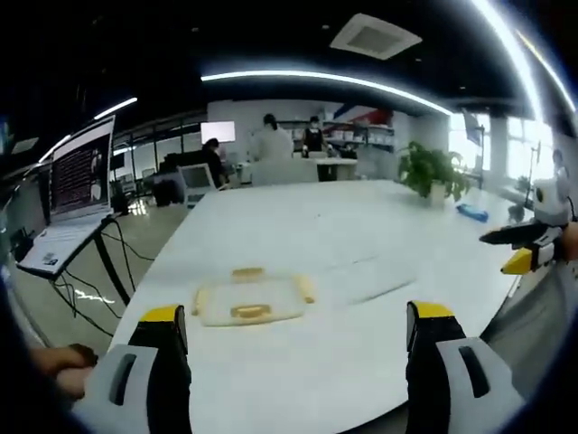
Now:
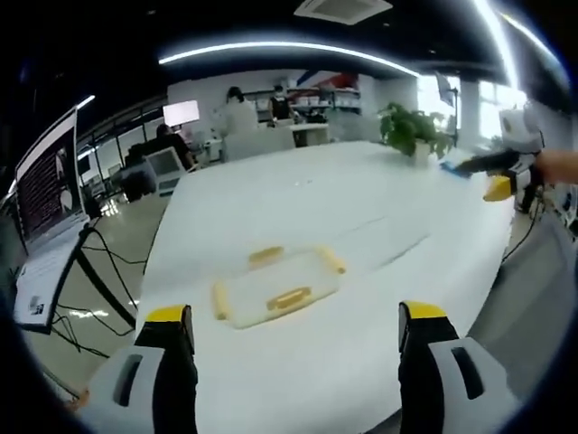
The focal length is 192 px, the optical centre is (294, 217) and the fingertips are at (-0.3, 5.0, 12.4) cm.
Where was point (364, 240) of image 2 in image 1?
[345, 277]
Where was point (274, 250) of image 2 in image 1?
[255, 271]
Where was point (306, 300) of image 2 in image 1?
[268, 317]
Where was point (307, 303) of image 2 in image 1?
[270, 320]
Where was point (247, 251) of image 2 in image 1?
[233, 267]
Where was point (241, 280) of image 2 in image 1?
[222, 290]
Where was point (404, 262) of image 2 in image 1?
[378, 303]
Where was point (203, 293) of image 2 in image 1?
[190, 293]
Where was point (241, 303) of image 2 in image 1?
[214, 307]
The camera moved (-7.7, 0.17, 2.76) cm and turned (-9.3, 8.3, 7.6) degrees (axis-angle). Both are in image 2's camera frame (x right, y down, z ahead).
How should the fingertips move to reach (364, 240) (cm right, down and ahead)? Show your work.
Match in image 1: (345, 277)
Lens distortion: small
Without the rotation = (345, 277) rotated by (9.3, -8.3, -7.6) degrees = (320, 238)
Parallax in x = 320 - 364 = -44 px
Pixels from centre = 320 - 294 = 26 px
Depth = (focal length × move right - pixels from centre × move ahead) / parallax = (192 × (-7.7) - 26 × 2.76) / (-44) = (-1478.4 - 71.76) / (-44) = -1550.16 / (-44) = 35.2 cm
Right of the camera ≈ 13.4 cm
Down from the camera ≈ 4.6 cm
From the fingertips = (right, down, depth) - fingertips = (13.4, 4.6, 35.2) - (-0.3, 5.0, 12.4) = (13.7, -0.4, 22.8) cm
Is that point where the fingertips would close? no
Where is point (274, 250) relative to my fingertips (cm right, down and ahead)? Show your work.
Match in image 1: (255, 271)
Lens distortion: small
Without the rotation = (255, 271) rotated by (9.3, -8.3, -7.6) degrees = (232, 246)
Parallax in x = 232 - 274 = -42 px
Pixels from centre = 232 - 294 = -62 px
Depth = (focal length × move right - pixels from centre × move ahead) / parallax = (192 × (-7.7) - (-62) × 2.76) / (-42) = (-1478.4 - (-171.12)) / (-42) = -1307.28 / (-42) = 31.1 cm
Right of the camera ≈ -3.4 cm
Down from the camera ≈ 5.6 cm
From the fingertips = (right, down, depth) - fingertips = (-3.4, 5.6, 31.1) - (-0.3, 5.0, 12.4) = (-3.1, 0.6, 18.7) cm
Is that point where the fingertips would close? no
